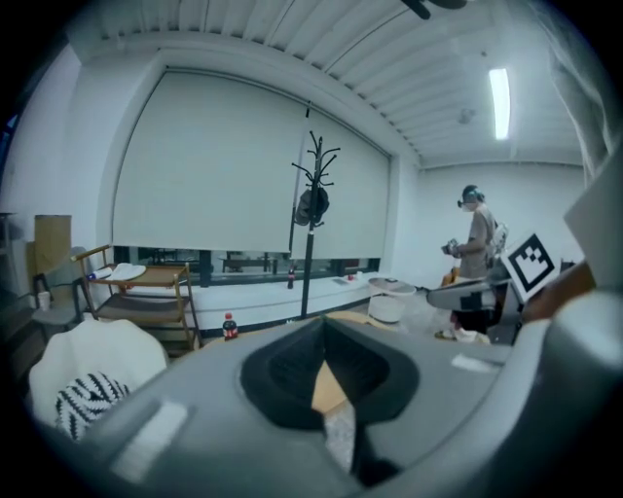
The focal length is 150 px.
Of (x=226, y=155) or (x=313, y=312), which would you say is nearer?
(x=226, y=155)

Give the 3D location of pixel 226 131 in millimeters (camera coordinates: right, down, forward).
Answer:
(-864, -1038, 1016)

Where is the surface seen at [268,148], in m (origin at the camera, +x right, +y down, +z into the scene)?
(-0.517, -0.955, 1.260)

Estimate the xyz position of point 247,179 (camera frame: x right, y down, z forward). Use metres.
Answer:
(-0.671, -0.603, 1.213)

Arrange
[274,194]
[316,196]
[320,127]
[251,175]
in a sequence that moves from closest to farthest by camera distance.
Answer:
1. [316,196]
2. [251,175]
3. [274,194]
4. [320,127]

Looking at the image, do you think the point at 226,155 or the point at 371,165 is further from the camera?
the point at 371,165

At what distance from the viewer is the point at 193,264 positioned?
4.009ft

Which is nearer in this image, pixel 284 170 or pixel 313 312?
pixel 284 170

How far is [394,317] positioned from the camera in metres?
1.516

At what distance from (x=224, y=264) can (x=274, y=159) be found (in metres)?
1.250

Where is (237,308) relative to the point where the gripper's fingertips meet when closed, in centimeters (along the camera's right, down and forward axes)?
(-72.4, 50.0, 99.7)

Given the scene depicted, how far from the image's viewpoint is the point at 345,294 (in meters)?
1.794

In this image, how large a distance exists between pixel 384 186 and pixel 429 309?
2.199m

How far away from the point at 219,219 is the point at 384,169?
253.9 centimetres

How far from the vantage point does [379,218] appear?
2.332 meters

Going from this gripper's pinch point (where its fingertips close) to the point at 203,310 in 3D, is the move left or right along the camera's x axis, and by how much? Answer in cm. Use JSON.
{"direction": "left", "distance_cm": 95.0}

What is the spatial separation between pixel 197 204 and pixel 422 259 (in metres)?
3.759

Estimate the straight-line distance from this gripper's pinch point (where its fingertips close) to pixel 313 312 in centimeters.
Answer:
161.7

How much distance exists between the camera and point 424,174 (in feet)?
8.889

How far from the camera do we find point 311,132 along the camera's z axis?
897mm

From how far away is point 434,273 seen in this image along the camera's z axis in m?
2.598

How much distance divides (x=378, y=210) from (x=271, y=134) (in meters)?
1.866

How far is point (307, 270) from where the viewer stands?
1.093 m

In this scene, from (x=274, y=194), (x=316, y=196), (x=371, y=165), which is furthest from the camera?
(x=371, y=165)

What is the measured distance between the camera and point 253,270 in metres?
1.662

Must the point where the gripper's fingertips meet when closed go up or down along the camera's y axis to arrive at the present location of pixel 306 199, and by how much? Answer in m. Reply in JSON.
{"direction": "up", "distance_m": 0.394}

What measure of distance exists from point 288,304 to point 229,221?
971mm
